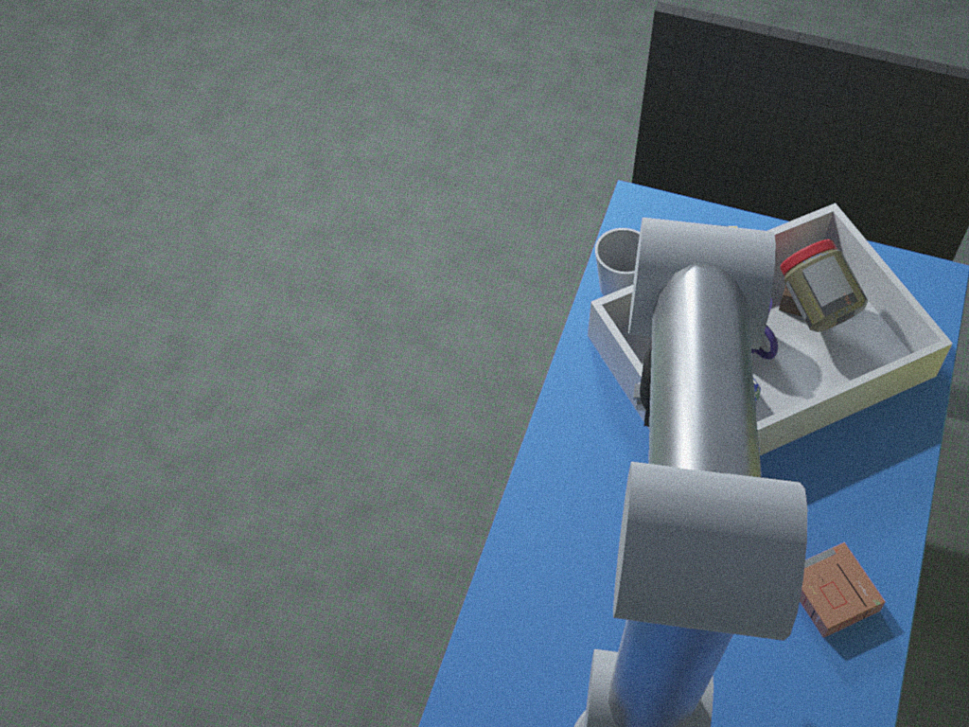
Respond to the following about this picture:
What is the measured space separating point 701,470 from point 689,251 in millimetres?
297

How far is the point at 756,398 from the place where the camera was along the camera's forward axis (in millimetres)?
1697

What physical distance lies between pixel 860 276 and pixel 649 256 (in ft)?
2.45

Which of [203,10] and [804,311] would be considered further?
[203,10]

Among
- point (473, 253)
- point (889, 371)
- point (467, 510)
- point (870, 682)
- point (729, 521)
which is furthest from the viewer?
point (473, 253)

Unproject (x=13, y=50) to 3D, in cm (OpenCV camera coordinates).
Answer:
(-105.5, -70.1, 301.5)

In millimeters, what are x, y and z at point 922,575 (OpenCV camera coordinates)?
(746, 360, 2292)

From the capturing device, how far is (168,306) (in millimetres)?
2614

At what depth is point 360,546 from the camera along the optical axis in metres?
2.32

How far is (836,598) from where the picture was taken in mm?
1562

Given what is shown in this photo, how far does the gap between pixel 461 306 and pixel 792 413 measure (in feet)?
3.50

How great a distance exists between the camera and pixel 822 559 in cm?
159.0

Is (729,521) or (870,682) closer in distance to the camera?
(729,521)

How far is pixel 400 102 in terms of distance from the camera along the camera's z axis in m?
2.92

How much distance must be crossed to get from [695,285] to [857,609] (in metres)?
0.59

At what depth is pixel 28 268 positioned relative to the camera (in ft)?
8.75

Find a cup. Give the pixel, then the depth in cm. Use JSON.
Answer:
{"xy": [616, 257], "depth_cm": 184.3}

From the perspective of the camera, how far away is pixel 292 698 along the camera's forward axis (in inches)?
85.48
